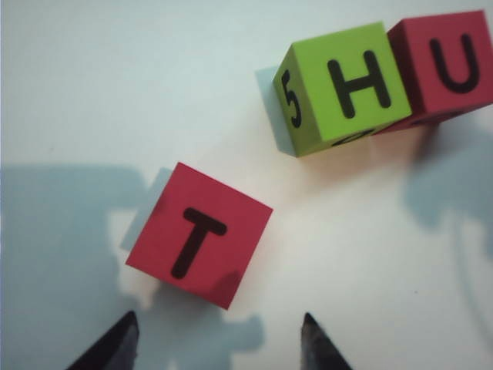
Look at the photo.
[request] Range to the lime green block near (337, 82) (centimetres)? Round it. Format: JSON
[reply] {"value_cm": 17}
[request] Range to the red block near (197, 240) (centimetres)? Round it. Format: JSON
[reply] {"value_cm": 16}
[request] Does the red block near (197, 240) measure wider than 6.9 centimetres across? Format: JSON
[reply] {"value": false}
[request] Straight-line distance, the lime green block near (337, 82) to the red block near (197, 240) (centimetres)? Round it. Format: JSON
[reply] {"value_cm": 10}
